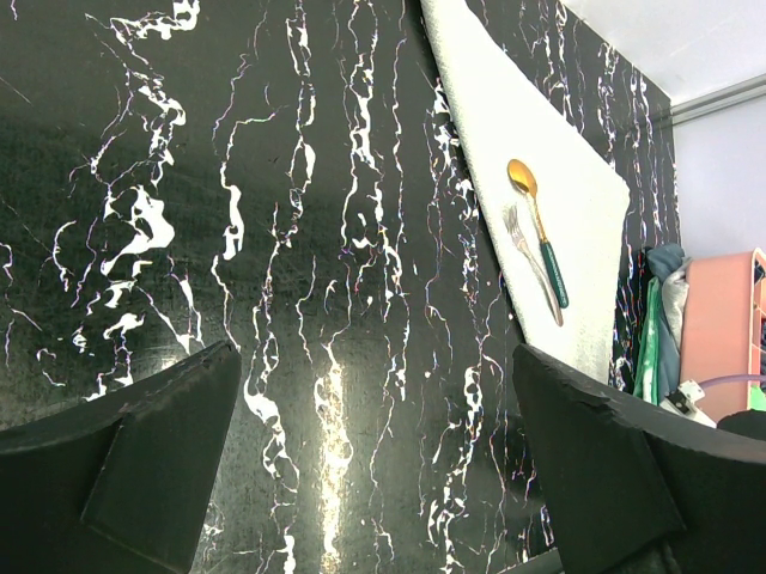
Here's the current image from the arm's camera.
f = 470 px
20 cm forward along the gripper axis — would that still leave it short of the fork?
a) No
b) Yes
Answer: b
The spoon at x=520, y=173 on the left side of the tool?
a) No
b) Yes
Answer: a
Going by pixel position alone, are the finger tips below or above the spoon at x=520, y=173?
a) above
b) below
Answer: b
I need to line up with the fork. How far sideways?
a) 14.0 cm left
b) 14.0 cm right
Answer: b
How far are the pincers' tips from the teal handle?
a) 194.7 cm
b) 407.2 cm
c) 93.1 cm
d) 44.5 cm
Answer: d
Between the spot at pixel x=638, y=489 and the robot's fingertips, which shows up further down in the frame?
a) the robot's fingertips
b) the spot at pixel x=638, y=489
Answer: b
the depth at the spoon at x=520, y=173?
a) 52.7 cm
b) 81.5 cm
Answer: a
